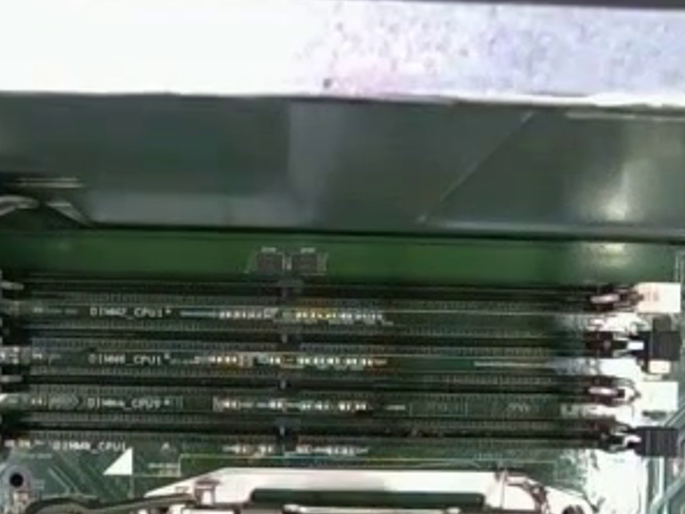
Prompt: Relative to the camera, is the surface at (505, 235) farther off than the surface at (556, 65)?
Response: yes

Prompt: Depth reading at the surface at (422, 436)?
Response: 0.207 m

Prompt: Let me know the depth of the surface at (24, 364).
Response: 0.201 m

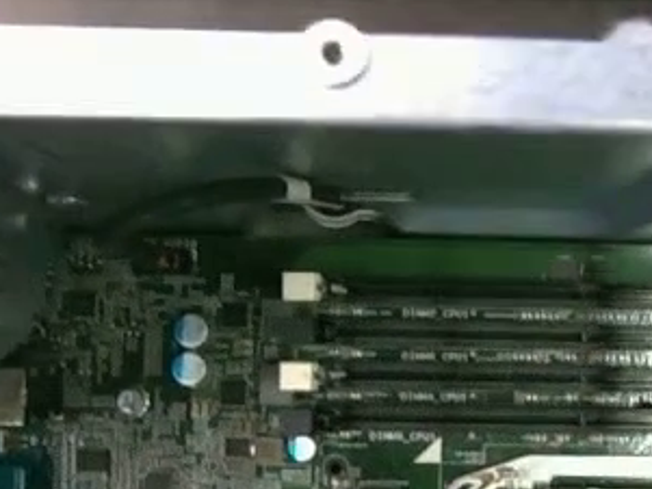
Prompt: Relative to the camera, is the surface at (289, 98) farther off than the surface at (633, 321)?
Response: no

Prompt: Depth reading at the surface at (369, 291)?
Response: 0.212 m

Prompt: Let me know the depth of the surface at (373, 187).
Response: 0.175 m

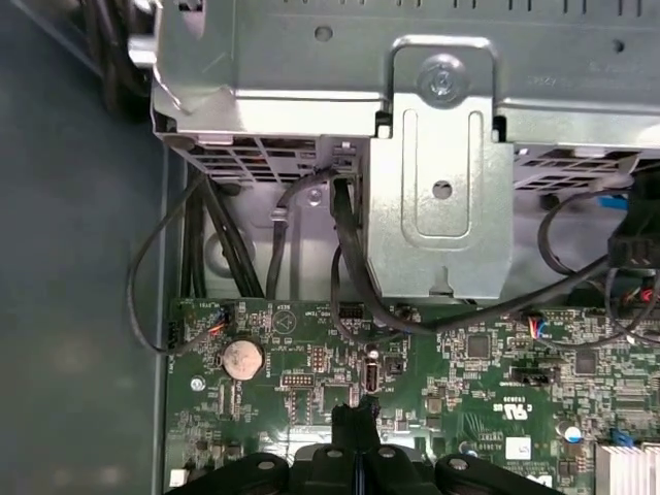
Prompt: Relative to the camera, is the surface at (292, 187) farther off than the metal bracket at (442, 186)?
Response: yes

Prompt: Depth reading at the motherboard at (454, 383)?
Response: 0.216 m

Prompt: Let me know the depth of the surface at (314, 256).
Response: 0.231 m

